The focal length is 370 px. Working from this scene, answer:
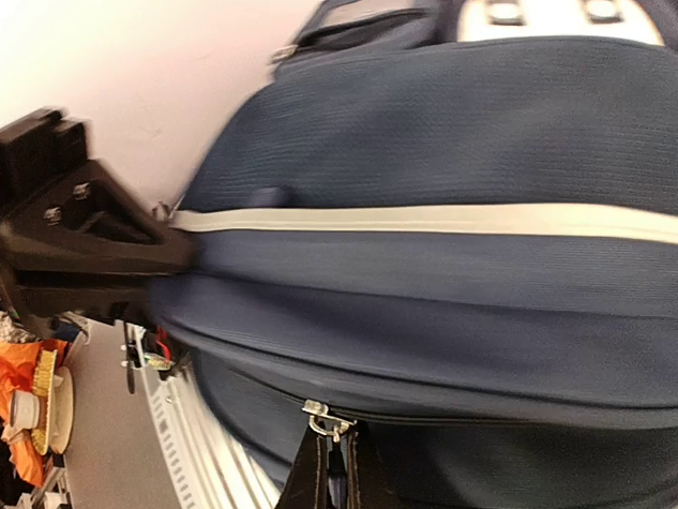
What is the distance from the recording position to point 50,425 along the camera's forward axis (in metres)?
0.47

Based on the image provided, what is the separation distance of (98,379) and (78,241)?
543 millimetres

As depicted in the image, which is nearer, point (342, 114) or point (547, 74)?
point (547, 74)

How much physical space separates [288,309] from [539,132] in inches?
3.69

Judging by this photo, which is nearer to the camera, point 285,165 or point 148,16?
point 285,165

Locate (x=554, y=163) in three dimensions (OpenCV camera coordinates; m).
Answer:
(0.063, -0.026, 0.093)

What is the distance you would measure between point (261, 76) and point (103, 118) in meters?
0.26

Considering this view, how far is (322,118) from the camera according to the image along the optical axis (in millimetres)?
140

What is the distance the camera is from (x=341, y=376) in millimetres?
90

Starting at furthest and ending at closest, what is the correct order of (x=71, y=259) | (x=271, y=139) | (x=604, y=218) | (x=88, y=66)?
1. (x=88, y=66)
2. (x=271, y=139)
3. (x=71, y=259)
4. (x=604, y=218)

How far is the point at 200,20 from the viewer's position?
1.425 feet

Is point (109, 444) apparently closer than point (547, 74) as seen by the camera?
No

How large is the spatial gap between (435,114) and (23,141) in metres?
0.16

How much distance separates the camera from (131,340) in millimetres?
475

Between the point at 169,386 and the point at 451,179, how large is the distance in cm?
41.3

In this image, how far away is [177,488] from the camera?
1.080 ft

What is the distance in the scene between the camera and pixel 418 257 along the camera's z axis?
0.10 m

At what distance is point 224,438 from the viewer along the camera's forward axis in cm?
32.1

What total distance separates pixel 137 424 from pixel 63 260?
403 mm

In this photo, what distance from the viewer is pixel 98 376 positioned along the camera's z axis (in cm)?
51.1

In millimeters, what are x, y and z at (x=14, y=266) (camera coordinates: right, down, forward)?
(-129, 5, 107)

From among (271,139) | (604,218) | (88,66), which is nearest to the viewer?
(604,218)

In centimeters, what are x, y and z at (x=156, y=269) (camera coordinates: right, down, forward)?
(-6.9, 0.6, 12.8)
